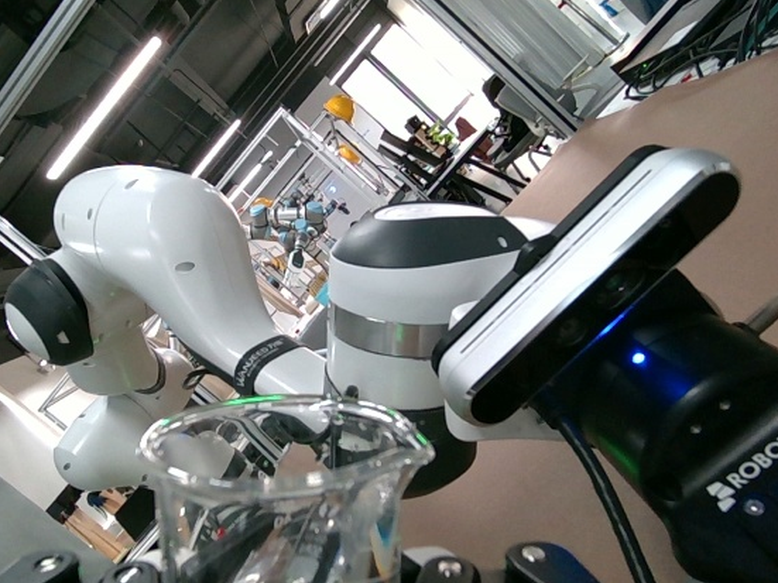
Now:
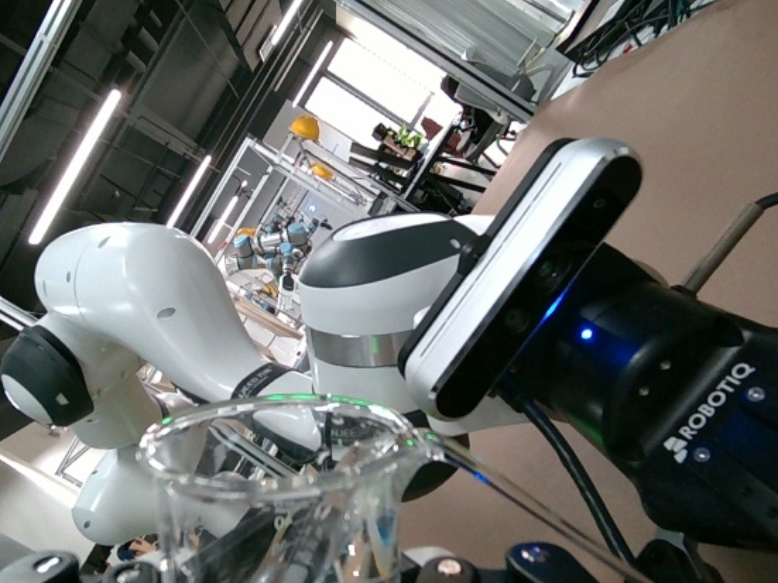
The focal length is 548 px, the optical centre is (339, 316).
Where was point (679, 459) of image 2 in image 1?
[724, 507]
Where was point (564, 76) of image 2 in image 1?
[612, 97]
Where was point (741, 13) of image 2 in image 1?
out of view
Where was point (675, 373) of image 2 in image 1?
[732, 415]
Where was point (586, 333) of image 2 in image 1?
[638, 358]
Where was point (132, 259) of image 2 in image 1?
[157, 205]
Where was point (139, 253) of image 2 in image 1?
[166, 200]
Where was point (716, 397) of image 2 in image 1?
[775, 448]
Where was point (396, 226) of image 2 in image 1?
[441, 214]
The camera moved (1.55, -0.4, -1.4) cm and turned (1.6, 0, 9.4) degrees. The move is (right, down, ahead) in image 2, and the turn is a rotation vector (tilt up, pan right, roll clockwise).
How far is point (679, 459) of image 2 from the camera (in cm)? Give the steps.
Same point in image 1: (724, 507)
Lens distortion: small
Corrected for the turn = (724, 507) rotated by (-1.6, 0, -9.4) degrees = (755, 458)
Shift in x = 755 - 679 = 76 px
Pixels from centre = 755 - 339 = 416 px
Depth = (focal length * move right - pixels from centre * move ahead) / shift = (548 * 1.55 - 416 * (-1.4)) / 76 = (849.4 - (-582.4)) / 76 = 1431.8 / 76 = 18.8 cm
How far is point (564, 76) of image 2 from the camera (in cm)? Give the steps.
Same point in image 1: (612, 97)
Lens distortion: small
Corrected for the turn = (612, 97) rotated by (-1.6, 0, -9.4) degrees = (571, 74)
Shift in x = 571 - 564 = 7 px, too small to triangulate
Depth by eye: about 134.6 cm
